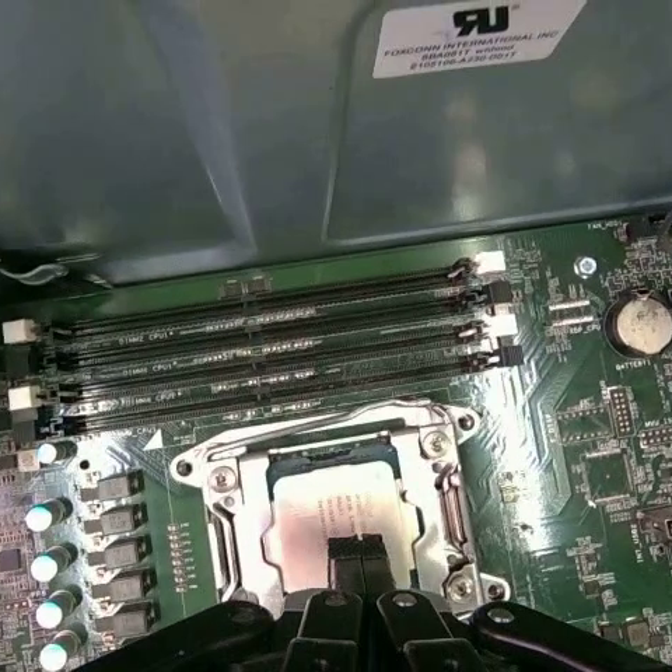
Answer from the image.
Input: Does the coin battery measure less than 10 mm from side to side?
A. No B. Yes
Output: A.
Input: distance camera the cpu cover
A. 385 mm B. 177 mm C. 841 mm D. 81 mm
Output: B.
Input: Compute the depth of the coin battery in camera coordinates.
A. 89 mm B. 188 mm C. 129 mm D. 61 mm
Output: B.
